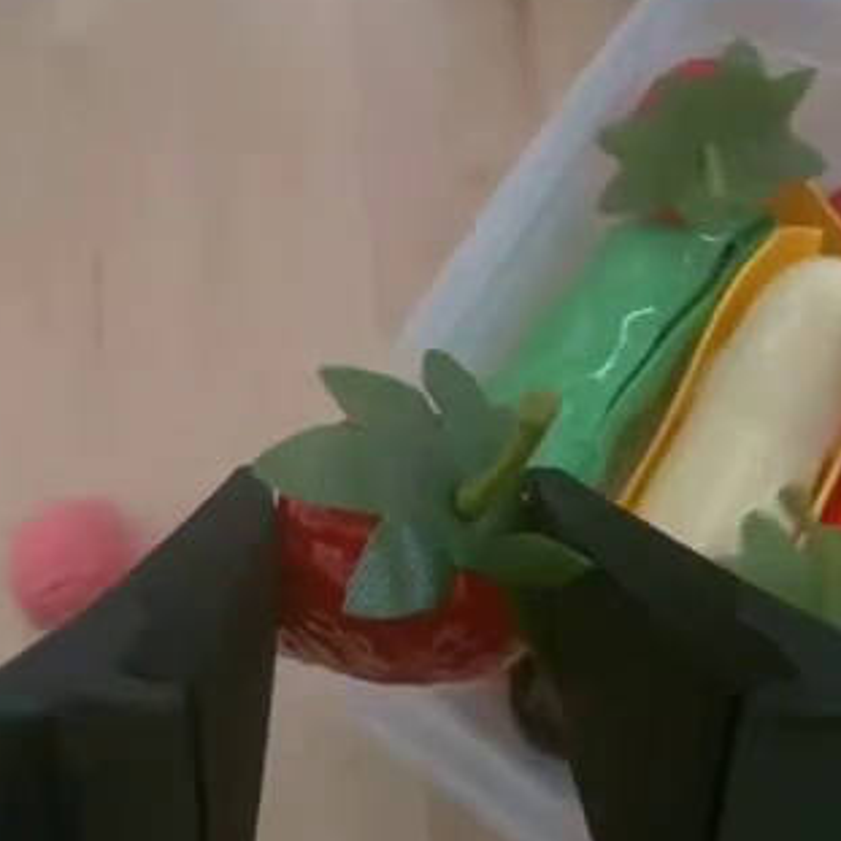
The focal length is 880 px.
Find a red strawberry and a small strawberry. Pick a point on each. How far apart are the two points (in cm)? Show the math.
Red strawberry: at (450, 642), depth ≈ 9.3 cm
Small strawberry: at (396, 479), depth ≈ 9.4 cm
Gap across the image ≈ 1.8 cm
Depth gap = 9.4 - 9.3 = 0.1 cm
Straight-line distance = √(gap across the image² + depth gap²) = √(1.8² + 0.1²) = 1.8 cm
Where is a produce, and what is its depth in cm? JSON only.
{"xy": [774, 398], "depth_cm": 17.0}
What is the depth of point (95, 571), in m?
0.19
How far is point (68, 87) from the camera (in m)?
0.27
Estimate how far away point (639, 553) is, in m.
0.08
